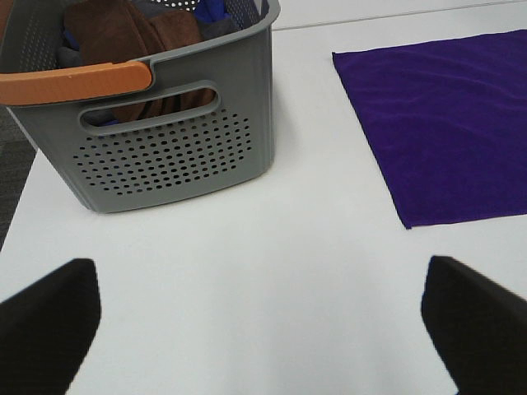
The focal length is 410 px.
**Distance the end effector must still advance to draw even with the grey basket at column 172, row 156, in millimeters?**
288mm

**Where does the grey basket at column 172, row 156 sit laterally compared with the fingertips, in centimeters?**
left by 8.5cm

